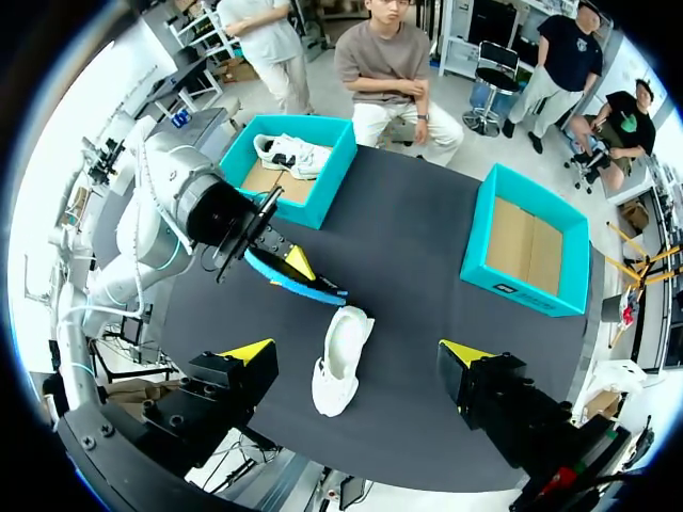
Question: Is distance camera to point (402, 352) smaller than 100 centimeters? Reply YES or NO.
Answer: YES

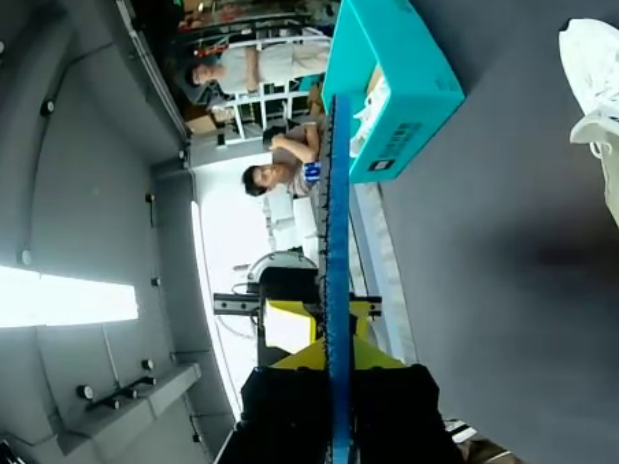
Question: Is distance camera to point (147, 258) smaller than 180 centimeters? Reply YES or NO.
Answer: NO

